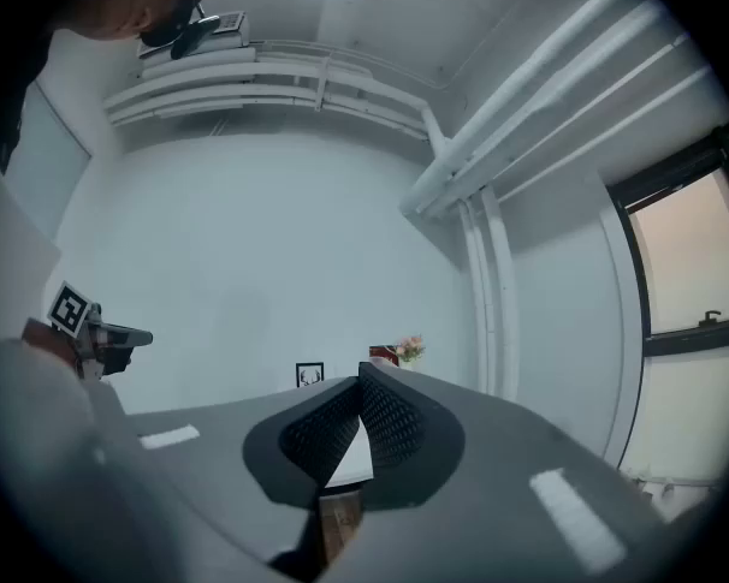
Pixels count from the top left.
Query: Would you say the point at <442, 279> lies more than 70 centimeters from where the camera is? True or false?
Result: true
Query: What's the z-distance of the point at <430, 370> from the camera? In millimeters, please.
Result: 1150 millimeters
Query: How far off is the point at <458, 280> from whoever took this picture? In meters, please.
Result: 1.334 meters
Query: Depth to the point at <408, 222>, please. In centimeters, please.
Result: 127.2 centimeters
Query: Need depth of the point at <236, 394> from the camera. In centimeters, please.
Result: 79.0 centimeters
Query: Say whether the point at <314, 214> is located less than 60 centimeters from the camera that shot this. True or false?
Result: false
